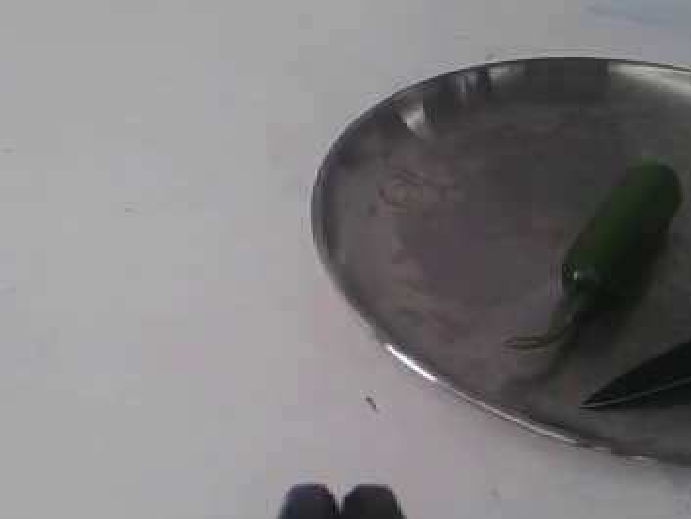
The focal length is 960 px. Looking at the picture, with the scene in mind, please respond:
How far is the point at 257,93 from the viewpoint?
1.577ft

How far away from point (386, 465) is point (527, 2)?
0.367 metres

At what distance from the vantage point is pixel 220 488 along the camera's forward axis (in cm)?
27.7

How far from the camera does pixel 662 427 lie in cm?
30.0

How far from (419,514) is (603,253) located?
12.8 centimetres

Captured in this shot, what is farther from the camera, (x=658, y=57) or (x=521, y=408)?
(x=658, y=57)

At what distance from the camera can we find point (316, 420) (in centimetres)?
30.0

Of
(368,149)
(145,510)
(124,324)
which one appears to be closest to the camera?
(145,510)

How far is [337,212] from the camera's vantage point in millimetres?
389

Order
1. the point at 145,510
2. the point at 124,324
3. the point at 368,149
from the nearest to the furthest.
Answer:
1. the point at 145,510
2. the point at 124,324
3. the point at 368,149

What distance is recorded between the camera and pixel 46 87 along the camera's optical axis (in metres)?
0.480

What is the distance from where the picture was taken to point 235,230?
0.385 meters

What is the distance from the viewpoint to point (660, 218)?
1.227 feet

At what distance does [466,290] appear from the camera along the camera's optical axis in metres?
0.352

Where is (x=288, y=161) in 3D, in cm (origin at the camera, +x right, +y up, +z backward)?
(-2.5, 4.3, -42.8)

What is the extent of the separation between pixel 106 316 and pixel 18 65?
0.714 feet

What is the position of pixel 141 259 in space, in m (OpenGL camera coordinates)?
(-0.078, 0.000, -0.366)

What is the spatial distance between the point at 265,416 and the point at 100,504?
57mm

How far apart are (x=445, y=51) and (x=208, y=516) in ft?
1.065

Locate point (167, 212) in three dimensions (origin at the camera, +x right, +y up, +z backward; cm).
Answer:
(-7.3, 1.9, -39.3)

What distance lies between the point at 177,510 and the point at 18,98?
0.272 m

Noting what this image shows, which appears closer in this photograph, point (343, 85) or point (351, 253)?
point (351, 253)

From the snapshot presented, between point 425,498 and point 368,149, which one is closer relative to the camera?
point 425,498
